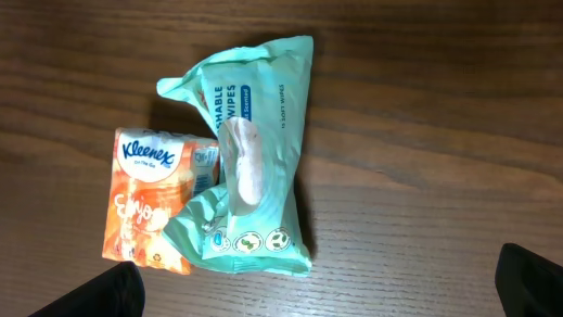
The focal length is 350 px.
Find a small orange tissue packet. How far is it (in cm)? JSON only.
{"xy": [151, 202], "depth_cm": 18.0}
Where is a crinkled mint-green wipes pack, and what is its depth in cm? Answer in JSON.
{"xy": [250, 159], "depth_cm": 16.5}
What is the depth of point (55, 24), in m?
0.225
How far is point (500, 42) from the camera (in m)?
0.182
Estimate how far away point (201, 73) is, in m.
0.174
